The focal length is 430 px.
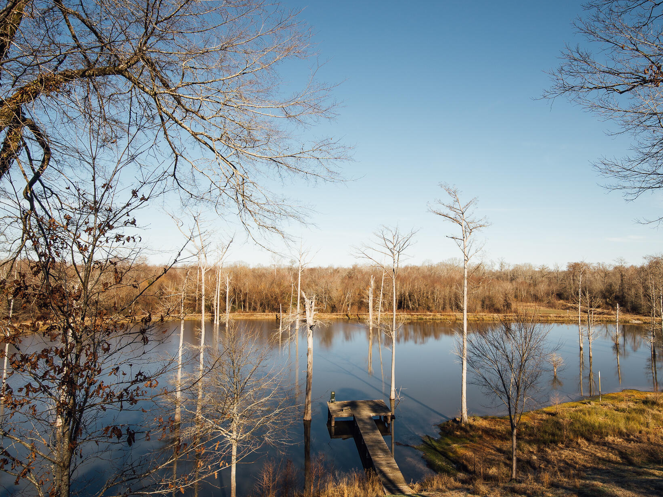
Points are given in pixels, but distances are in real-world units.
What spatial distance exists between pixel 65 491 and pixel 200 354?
6898 mm

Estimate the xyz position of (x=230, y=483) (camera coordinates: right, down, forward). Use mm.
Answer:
(-3139, 7648, 14894)

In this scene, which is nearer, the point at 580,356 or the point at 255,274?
the point at 580,356

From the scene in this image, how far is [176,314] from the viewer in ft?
103

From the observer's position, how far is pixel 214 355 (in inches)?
683

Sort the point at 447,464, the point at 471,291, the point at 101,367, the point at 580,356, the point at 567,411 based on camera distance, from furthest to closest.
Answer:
the point at 471,291 > the point at 580,356 > the point at 567,411 > the point at 447,464 > the point at 101,367

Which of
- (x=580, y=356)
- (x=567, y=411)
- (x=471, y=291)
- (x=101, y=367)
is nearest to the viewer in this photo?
(x=101, y=367)

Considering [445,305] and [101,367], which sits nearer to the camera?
[101,367]

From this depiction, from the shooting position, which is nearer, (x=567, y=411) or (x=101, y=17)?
(x=101, y=17)

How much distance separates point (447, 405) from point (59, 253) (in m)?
23.2

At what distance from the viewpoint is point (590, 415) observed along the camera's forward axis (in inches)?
731

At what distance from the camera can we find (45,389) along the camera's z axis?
3664 mm

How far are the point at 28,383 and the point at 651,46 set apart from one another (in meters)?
7.51

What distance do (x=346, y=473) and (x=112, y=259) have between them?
46.1 ft

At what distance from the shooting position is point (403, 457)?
1675cm

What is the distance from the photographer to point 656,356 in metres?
36.2

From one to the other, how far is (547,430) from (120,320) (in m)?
18.5

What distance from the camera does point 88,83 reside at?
4297 mm

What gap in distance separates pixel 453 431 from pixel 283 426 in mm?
7561

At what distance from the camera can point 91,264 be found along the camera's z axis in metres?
4.11

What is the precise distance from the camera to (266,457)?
17.1 m

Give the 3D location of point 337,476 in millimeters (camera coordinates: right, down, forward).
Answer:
(345, 7715, 15030)

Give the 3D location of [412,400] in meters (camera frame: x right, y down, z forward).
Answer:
(4.83, 8.68, 24.54)
